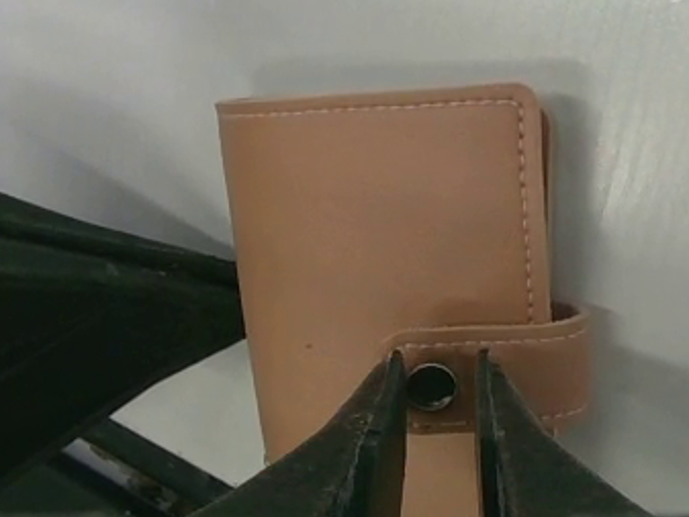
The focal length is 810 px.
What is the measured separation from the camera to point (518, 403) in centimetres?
12.0

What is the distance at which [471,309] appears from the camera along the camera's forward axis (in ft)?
0.517

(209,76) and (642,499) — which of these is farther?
(209,76)

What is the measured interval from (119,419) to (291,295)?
0.108 meters

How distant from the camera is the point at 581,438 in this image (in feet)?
0.555

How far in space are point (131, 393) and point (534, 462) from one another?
120mm

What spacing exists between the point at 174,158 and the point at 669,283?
5.05 inches

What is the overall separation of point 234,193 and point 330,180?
23mm

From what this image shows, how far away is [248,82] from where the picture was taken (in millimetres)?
196

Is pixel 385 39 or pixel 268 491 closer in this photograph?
pixel 268 491

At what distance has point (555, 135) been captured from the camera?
6.17 inches

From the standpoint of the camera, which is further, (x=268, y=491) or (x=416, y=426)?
(x=416, y=426)

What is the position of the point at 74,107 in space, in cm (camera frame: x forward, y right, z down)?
(23.1, -7.2, -4.1)

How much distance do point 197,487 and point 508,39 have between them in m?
0.166

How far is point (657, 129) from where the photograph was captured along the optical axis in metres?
0.145

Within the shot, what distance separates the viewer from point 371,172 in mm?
160

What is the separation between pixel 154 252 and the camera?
0.190m

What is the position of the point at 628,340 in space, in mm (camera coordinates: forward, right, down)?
(158, 58, 17)

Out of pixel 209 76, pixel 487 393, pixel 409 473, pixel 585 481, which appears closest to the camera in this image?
pixel 585 481

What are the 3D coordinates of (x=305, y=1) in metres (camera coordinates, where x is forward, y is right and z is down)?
(0.182, -0.008, -0.057)

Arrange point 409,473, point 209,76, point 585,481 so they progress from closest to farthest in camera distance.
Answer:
point 585,481 → point 409,473 → point 209,76

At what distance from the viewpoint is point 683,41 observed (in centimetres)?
13.9
